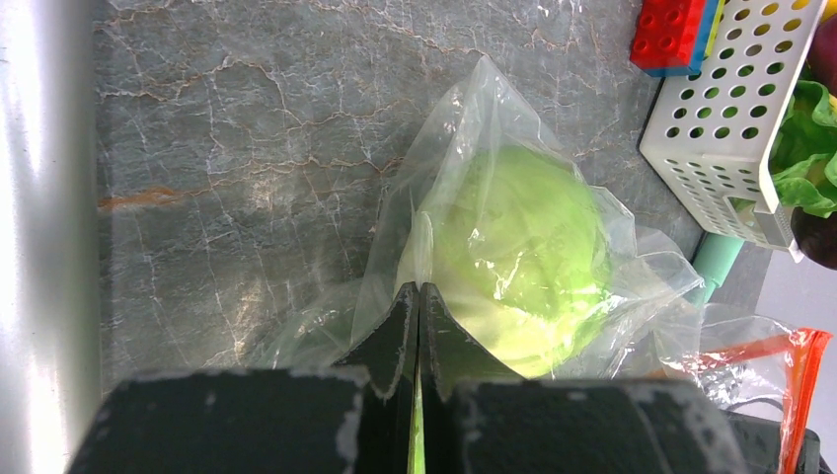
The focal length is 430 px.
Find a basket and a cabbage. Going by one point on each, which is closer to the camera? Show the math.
Basket: at (719, 109), depth ≈ 28.1 cm
Cabbage: at (506, 246), depth ≈ 15.7 cm
Comparison: 15.7 < 28.1
Answer: cabbage
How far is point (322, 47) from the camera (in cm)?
16.1
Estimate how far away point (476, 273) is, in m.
0.153
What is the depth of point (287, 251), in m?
0.171
